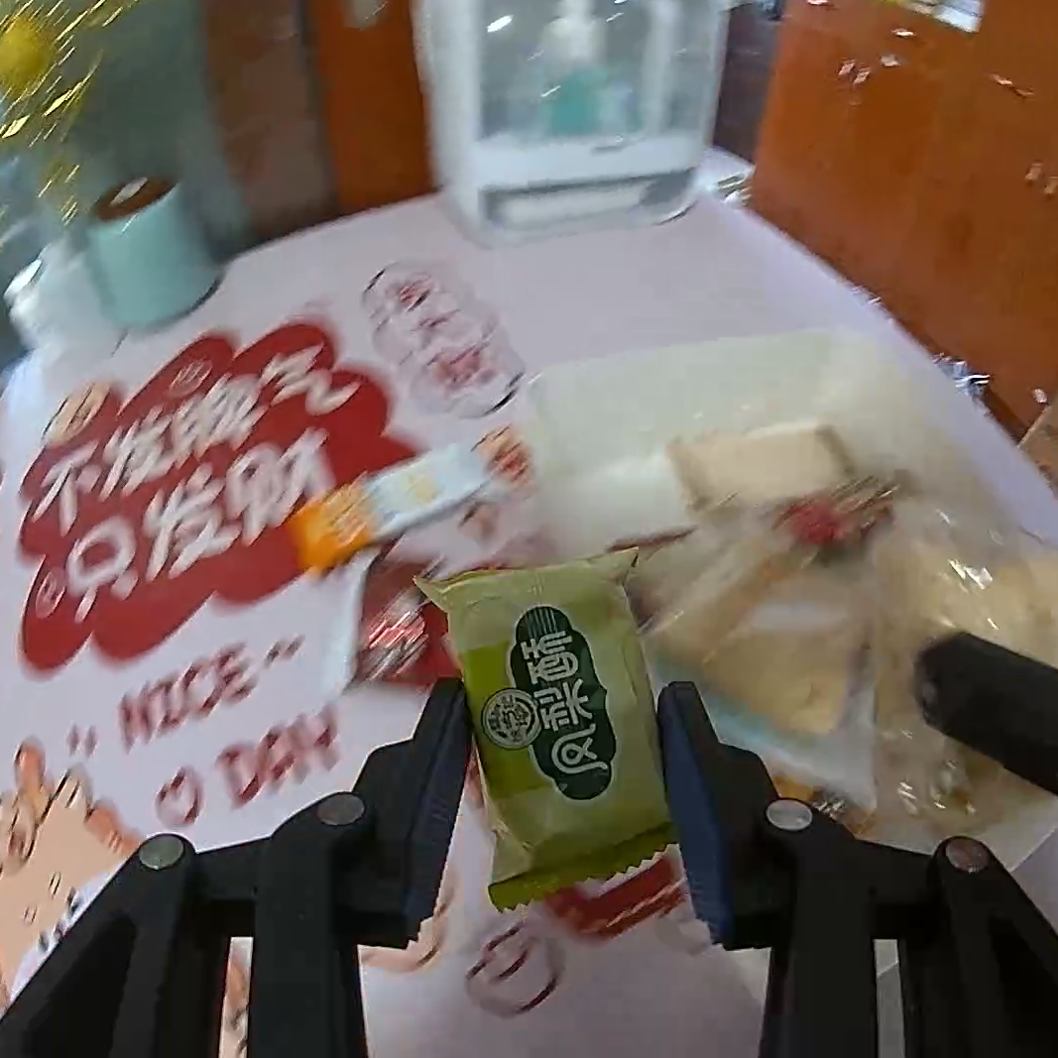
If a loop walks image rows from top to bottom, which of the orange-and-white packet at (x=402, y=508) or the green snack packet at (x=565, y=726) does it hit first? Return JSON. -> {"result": "the orange-and-white packet"}
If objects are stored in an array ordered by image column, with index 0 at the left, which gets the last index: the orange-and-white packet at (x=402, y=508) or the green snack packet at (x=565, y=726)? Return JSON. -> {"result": "the green snack packet"}
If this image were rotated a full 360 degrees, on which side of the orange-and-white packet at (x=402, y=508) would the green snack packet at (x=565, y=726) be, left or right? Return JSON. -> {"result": "right"}
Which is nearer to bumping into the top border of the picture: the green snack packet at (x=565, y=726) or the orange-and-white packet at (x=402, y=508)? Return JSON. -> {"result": "the orange-and-white packet"}
